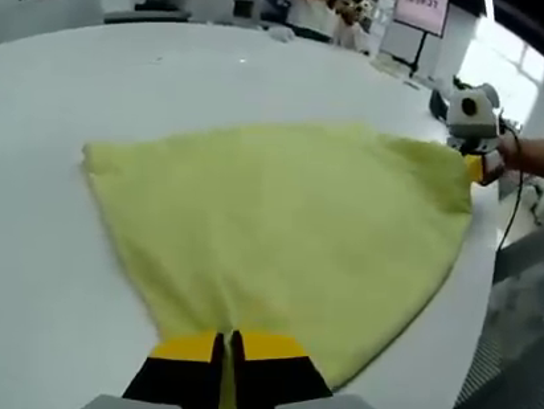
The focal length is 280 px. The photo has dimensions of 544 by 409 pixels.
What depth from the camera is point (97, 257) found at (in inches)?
5.18

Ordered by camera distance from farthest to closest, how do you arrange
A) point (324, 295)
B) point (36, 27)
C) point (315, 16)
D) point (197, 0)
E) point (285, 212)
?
point (197, 0) → point (315, 16) → point (36, 27) → point (285, 212) → point (324, 295)

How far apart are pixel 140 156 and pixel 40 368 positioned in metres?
0.165

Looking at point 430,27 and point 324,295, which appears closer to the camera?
point 324,295

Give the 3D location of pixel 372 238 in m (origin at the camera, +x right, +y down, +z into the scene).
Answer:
(0.074, 0.024, 0.194)

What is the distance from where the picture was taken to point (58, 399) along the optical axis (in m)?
0.071

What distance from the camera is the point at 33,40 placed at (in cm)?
49.2

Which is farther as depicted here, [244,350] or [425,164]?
[425,164]

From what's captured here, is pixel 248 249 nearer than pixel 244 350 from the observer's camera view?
No

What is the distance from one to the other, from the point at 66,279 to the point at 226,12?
255.4 centimetres

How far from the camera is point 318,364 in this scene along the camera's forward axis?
113mm

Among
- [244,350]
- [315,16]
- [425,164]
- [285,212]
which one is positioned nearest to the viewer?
[244,350]

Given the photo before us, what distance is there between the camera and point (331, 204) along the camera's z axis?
0.697 feet

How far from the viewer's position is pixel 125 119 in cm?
24.5

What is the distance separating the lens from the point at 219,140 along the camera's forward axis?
0.242m

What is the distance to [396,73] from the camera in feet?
4.389

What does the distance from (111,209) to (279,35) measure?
1.114 metres

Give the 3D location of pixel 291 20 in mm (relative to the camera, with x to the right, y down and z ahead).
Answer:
(168, -1127, 1469)

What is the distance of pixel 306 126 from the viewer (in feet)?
1.061

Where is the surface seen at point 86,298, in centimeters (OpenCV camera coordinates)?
(-9.1, 4.8, 11.2)

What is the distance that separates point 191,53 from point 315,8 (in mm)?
1310

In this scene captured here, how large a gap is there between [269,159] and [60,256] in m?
0.177

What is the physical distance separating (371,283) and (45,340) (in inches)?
7.14
